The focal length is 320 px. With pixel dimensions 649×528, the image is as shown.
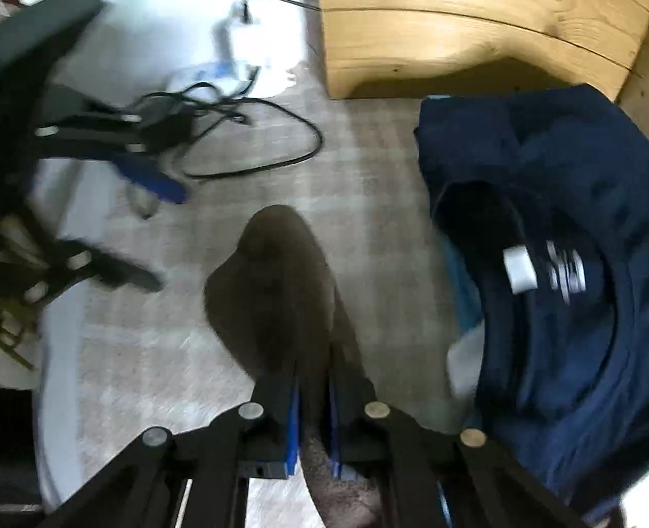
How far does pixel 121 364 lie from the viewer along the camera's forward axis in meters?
0.177

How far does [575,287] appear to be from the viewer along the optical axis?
0.376ft

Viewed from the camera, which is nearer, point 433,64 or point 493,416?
point 493,416

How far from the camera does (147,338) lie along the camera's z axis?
182 mm

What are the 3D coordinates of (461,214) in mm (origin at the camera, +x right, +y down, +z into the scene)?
(68, -25, 145)

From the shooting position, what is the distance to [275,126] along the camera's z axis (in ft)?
0.761

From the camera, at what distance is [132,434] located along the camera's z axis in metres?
0.158

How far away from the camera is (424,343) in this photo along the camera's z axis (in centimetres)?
16.9

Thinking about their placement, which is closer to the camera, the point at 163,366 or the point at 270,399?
the point at 270,399

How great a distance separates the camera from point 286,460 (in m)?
0.065

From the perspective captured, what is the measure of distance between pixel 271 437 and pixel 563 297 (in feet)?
0.442

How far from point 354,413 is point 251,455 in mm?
31

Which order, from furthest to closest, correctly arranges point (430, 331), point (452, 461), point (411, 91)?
1. point (411, 91)
2. point (430, 331)
3. point (452, 461)

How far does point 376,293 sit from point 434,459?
0.402 feet

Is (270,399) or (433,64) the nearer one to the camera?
(270,399)

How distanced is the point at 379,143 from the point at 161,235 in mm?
174

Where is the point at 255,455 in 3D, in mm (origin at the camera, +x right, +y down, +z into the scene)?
(-16, 47, 66)

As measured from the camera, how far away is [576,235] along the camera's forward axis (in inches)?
4.96

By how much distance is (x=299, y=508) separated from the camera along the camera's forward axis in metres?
0.142

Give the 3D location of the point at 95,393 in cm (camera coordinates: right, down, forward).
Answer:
(-16.5, 9.4, 16.9)

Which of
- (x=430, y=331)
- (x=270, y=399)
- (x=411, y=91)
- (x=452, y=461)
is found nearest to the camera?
(x=452, y=461)

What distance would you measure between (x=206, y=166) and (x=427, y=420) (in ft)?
0.761

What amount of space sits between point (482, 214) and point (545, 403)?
0.093 m
